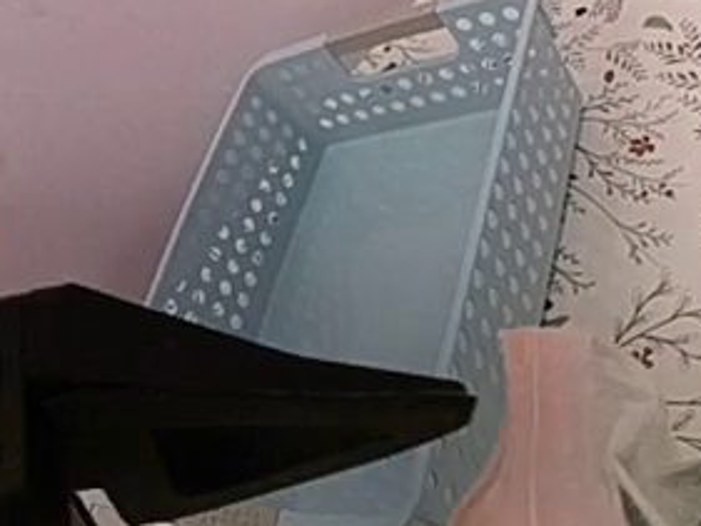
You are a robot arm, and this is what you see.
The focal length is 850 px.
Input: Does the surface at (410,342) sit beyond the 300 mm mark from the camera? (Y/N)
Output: Y
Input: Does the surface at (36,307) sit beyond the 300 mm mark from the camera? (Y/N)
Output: N
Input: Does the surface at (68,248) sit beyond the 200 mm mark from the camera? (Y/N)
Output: Y
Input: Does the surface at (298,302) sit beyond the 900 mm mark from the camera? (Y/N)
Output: N
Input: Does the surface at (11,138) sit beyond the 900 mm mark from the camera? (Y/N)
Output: N
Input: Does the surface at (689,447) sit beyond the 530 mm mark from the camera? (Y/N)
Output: N
